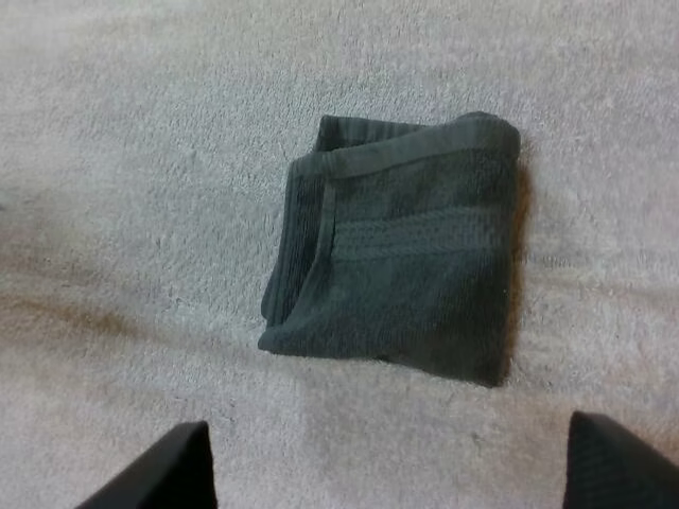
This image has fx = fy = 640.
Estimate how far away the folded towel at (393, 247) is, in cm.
40.3
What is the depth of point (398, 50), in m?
0.428
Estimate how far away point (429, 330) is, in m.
0.371
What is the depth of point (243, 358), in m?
0.420
